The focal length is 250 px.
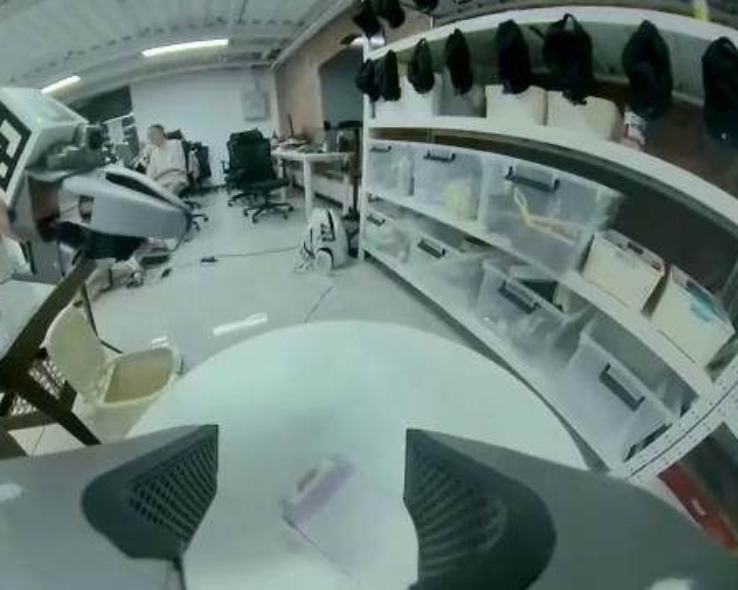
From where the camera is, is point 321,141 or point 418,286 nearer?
point 418,286

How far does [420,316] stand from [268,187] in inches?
90.31

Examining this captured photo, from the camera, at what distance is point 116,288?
4.585 ft

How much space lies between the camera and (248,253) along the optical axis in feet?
6.563

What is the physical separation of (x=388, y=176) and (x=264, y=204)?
2.055 metres

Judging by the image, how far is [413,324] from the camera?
140.6 cm

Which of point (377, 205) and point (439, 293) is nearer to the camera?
point (439, 293)

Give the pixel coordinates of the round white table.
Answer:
(326, 385)

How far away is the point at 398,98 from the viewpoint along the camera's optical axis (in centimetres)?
118.8

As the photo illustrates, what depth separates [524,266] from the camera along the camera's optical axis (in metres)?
1.084

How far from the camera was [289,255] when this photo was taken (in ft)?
6.615

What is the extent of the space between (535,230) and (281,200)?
135.14 inches

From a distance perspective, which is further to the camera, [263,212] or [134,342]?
[263,212]

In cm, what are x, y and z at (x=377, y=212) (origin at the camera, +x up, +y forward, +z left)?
(51.8, 155.2, -6.1)

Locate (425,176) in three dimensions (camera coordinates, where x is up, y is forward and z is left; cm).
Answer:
(58.6, 120.0, -29.2)

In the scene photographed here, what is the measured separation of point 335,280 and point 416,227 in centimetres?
67.8

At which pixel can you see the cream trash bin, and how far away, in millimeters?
(114, 372), 472 millimeters

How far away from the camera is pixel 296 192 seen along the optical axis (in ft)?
13.285

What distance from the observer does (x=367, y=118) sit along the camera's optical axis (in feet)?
4.667
